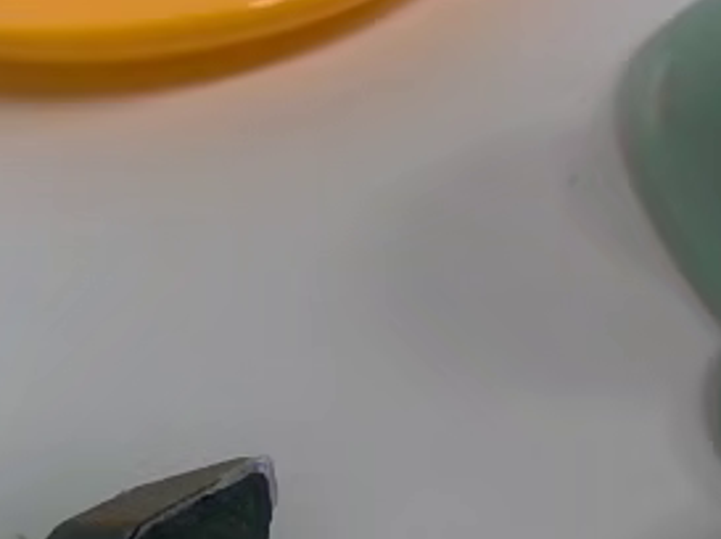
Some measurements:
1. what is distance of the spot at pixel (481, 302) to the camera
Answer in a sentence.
The depth is 179 mm.
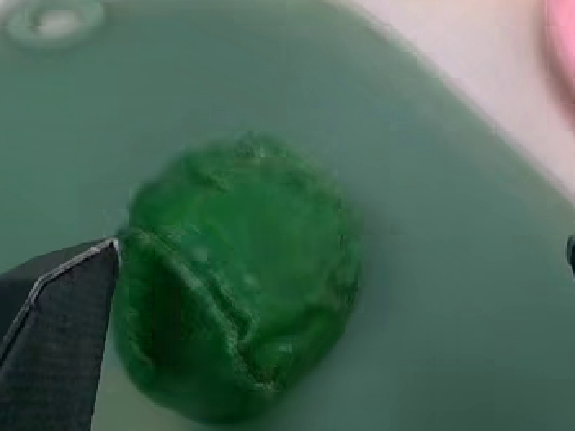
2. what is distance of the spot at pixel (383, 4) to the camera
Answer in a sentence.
The depth is 251 mm.
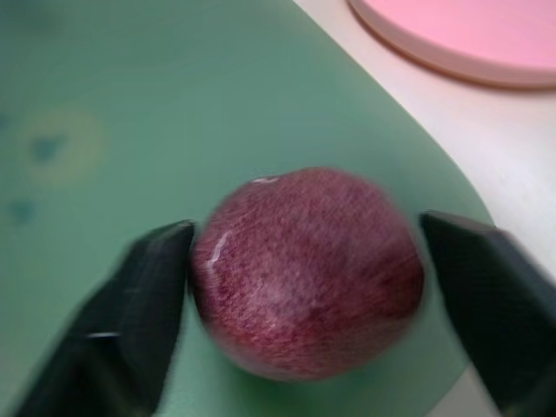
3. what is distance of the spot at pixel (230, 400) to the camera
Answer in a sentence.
The depth is 74 mm.
